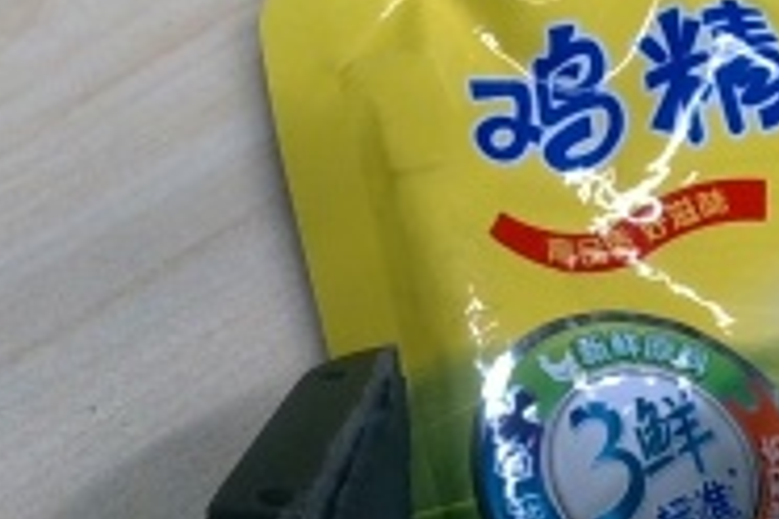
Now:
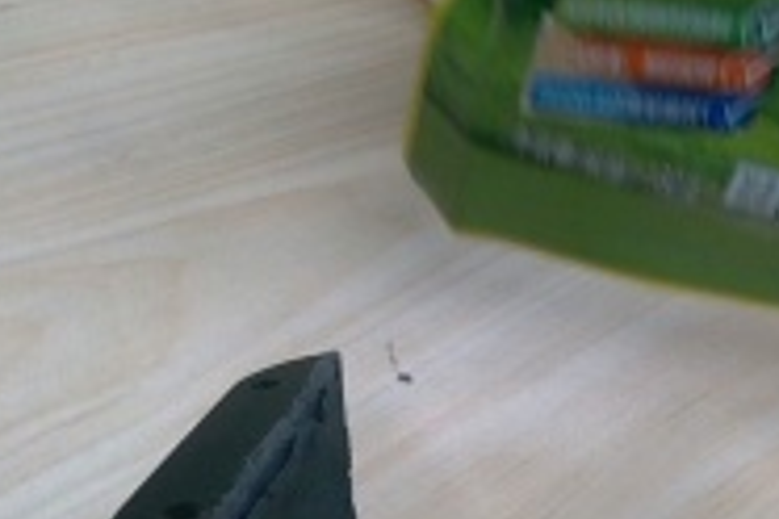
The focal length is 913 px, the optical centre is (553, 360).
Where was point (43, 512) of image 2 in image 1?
out of view
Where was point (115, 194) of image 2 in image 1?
out of view
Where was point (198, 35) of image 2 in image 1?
out of view
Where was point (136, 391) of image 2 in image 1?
out of view
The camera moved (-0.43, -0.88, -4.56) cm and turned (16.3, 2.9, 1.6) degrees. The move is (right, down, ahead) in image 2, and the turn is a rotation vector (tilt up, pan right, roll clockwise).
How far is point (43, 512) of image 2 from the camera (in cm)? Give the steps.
Match in image 1: out of view, so can't triangulate
Estimated depth ~ 15.4 cm
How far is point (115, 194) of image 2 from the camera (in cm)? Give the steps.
Match in image 1: out of view, so can't triangulate
Estimated depth ~ 19.7 cm
